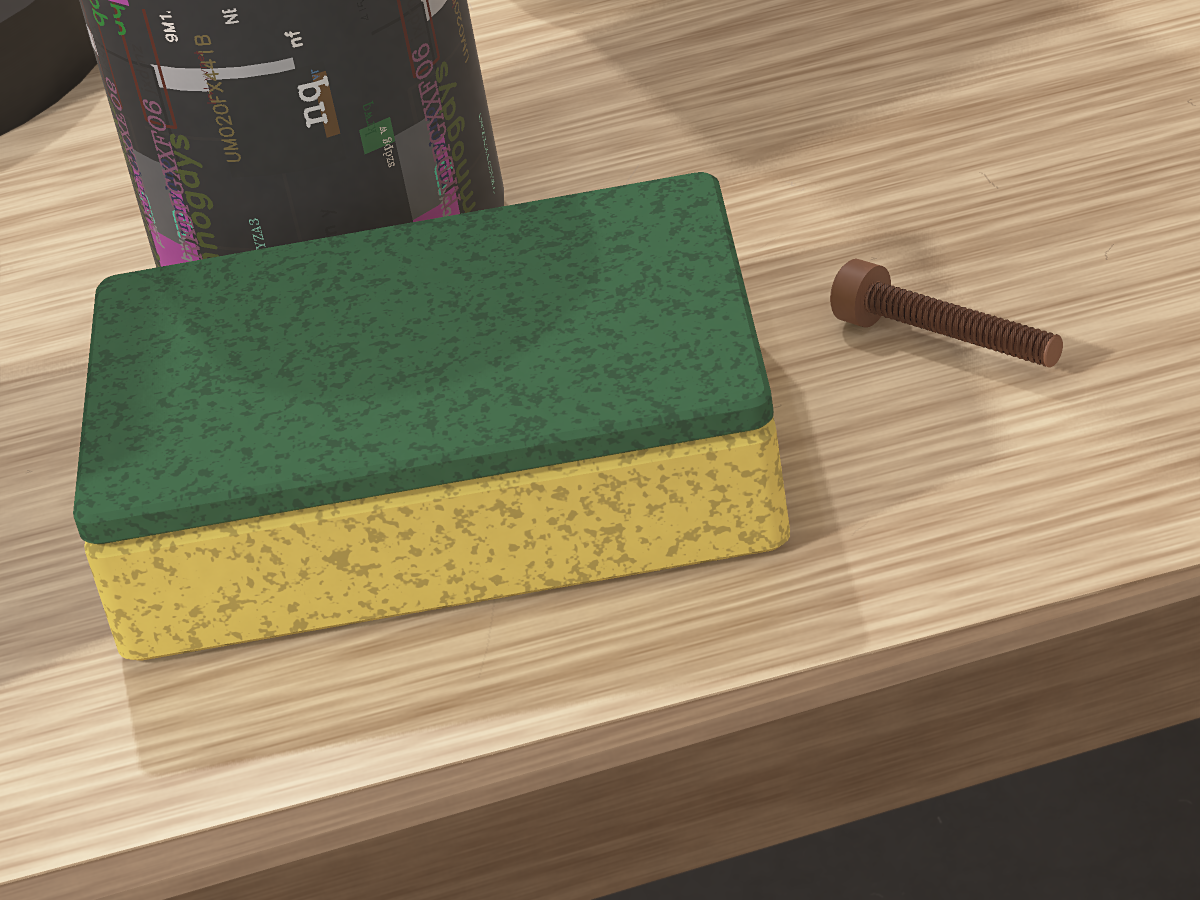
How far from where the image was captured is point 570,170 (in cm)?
56.0

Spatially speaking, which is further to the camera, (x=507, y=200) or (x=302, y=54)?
(x=507, y=200)

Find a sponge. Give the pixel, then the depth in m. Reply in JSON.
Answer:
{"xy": [424, 418], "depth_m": 0.444}

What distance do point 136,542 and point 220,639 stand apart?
2.3 cm

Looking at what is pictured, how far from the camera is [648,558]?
0.450 meters

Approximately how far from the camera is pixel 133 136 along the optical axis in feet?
1.675

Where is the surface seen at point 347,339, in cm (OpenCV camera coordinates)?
(-4.2, -1.8, 46.6)

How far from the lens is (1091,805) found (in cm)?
139.8

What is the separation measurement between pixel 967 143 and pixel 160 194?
0.513ft

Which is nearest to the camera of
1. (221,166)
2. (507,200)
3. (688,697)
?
(688,697)

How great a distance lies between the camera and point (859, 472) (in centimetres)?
46.8

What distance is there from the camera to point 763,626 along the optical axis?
17.31 inches

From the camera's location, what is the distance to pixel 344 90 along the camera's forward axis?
0.493 m

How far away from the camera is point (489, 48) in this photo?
0.607 metres

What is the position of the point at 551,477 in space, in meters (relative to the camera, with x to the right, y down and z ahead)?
(-0.008, 0.004, 0.440)

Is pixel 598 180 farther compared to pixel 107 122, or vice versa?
pixel 107 122

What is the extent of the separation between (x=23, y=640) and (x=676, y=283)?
0.406 feet

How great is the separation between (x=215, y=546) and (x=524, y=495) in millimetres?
49
